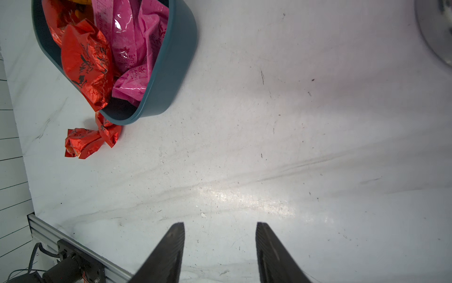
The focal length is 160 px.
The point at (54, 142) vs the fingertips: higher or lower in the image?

higher

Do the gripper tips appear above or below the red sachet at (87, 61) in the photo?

below

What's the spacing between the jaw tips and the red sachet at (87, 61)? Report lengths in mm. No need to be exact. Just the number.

220

